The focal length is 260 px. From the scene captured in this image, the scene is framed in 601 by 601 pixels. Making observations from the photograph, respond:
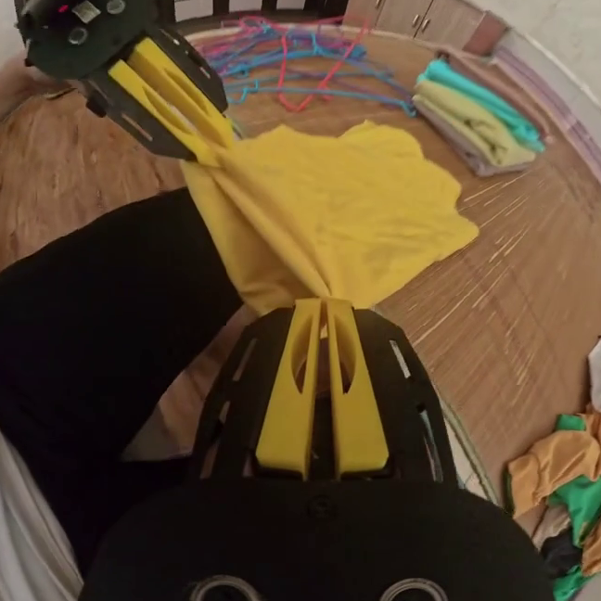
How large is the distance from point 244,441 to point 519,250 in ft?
1.780

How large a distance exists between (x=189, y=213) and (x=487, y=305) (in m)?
0.387

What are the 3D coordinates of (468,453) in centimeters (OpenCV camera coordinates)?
(20.2, 18.7, 24.2)

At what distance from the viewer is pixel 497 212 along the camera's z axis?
1.289 feet

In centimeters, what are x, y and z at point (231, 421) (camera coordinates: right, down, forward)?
(-2.0, 3.4, 6.7)

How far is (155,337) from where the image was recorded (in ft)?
0.604

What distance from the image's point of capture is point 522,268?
36.2 cm

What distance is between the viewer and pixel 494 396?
271 mm

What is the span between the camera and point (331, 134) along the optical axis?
36.6cm

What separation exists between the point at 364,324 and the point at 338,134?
1.272 ft

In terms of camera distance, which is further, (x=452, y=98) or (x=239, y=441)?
(x=452, y=98)

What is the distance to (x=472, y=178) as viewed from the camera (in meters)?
0.407

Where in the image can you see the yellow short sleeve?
(334,209)

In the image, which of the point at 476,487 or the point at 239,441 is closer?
the point at 239,441

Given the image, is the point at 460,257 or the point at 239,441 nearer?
the point at 239,441

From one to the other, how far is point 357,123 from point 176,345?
44.2 centimetres

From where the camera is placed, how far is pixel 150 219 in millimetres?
204

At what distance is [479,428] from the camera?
25.4 centimetres
